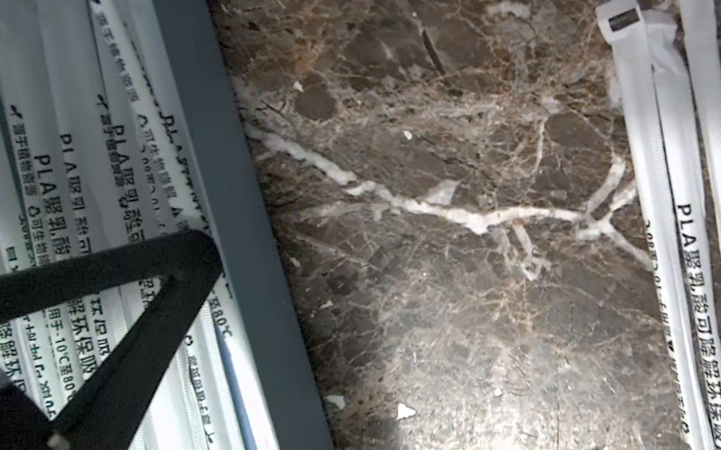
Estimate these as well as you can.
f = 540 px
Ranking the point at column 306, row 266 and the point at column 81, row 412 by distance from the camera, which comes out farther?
The point at column 306, row 266
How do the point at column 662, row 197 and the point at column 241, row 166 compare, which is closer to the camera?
The point at column 662, row 197
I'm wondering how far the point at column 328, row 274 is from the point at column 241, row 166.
2.0 inches
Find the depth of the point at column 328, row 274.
8.9 inches
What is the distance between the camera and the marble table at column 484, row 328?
8.1 inches
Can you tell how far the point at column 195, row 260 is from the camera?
7.8 inches
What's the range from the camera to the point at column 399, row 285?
8.5 inches
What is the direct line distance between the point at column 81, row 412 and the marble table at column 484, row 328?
4.8 inches
